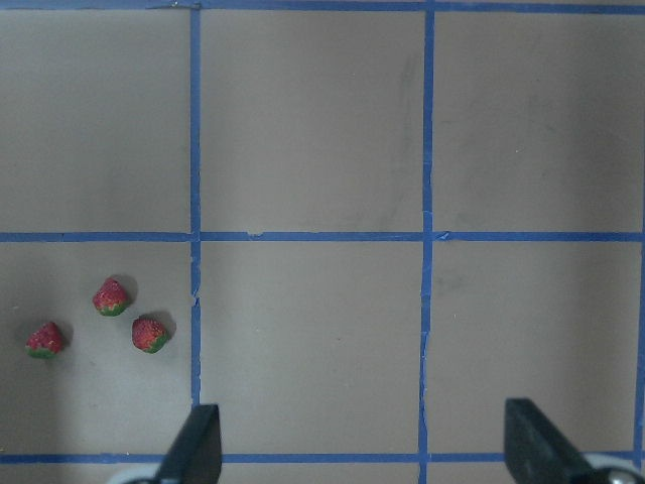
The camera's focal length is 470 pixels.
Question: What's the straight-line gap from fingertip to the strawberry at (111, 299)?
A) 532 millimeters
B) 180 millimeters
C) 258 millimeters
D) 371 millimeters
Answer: D)

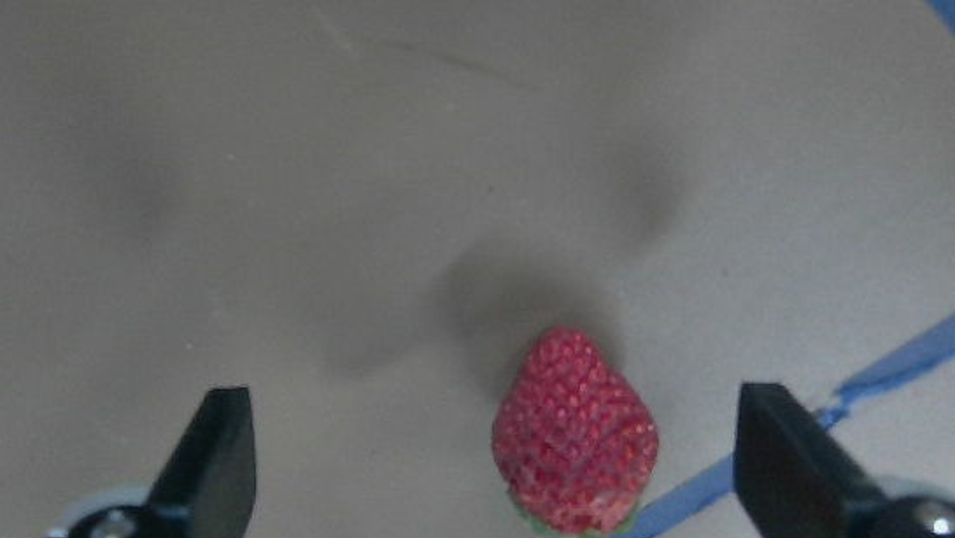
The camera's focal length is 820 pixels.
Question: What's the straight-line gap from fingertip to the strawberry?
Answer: 18 millimeters

